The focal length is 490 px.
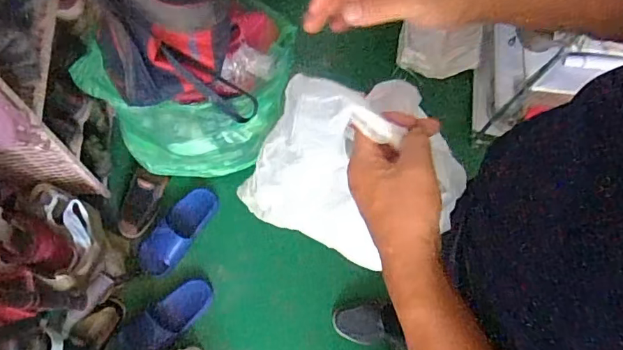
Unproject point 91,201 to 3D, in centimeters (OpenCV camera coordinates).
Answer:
(-62.3, 7.6, 135.9)

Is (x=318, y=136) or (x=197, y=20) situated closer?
(x=318, y=136)

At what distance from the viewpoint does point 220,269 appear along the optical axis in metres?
1.509

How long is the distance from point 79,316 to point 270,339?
1.823 ft

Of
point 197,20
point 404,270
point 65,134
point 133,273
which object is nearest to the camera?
point 404,270

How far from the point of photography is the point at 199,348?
4.622 feet

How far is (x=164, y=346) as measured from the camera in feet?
4.477

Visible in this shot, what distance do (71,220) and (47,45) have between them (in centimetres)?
49.3

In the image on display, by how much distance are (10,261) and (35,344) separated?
0.209 metres

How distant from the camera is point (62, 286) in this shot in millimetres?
1226

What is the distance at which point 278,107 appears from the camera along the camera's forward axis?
1271mm

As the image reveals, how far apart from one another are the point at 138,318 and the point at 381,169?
46.23 inches

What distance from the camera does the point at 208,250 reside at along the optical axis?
1.509 metres

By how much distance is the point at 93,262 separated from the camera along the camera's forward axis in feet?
4.317

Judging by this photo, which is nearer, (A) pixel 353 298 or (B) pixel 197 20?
(B) pixel 197 20

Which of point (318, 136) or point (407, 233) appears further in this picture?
point (318, 136)

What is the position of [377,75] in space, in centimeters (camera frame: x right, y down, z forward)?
(16.9, -25.5, 125.6)

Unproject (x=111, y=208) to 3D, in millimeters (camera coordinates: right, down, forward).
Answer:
(-578, 98, 1393)

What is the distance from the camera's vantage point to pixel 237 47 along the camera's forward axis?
3.800 ft

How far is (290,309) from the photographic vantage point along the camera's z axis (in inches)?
59.99

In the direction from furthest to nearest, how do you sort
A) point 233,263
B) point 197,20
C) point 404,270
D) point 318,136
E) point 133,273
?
1. point 233,263
2. point 133,273
3. point 197,20
4. point 318,136
5. point 404,270

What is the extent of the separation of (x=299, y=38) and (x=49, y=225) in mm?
815

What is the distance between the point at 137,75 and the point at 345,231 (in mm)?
772
